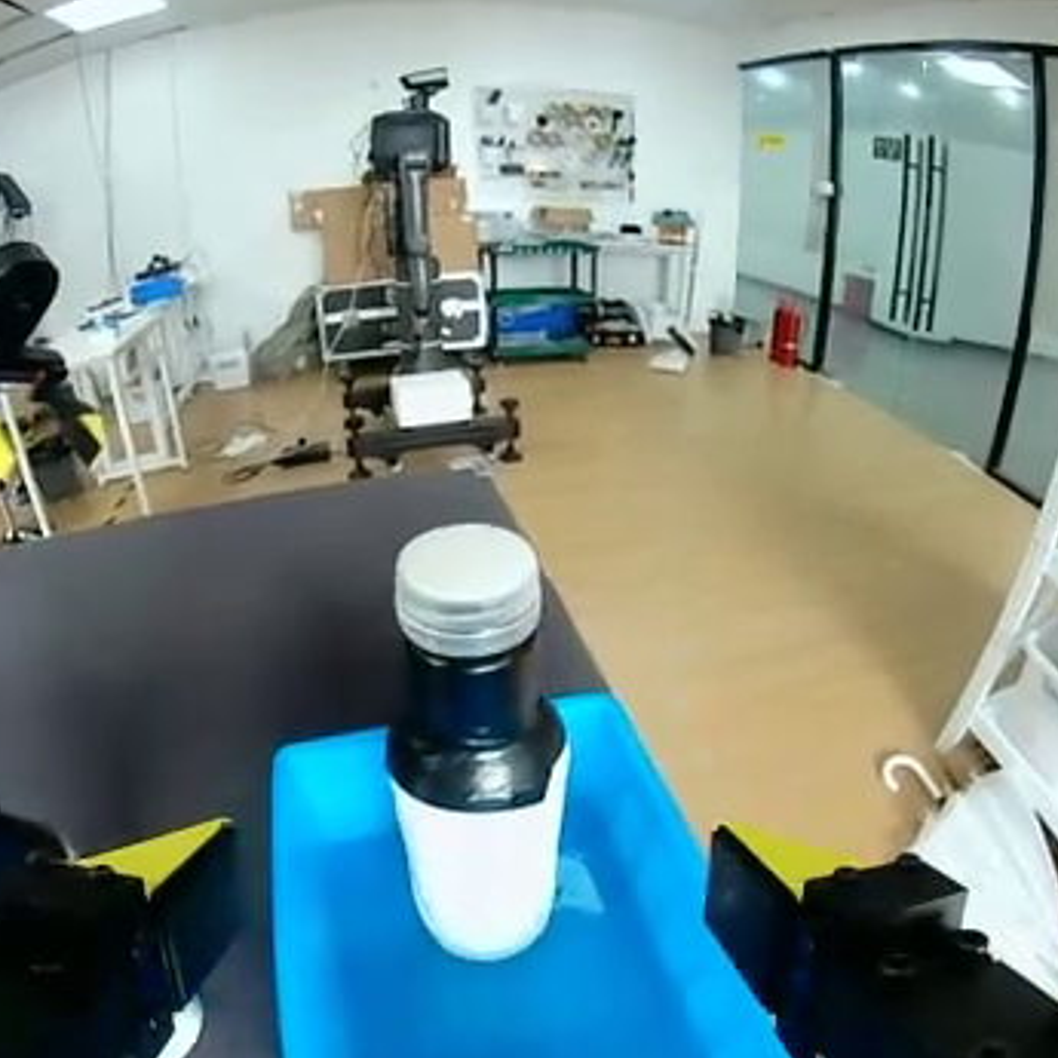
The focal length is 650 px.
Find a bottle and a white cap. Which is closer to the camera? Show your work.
Bottle: at (473, 740), depth ~ 19.1 cm
White cap: at (467, 578), depth ~ 16.9 cm
Compare the depths: 16.9 < 19.1
Closer to the camera: white cap
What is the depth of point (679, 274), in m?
4.042
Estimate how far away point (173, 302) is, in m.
2.525
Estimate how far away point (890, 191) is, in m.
2.589
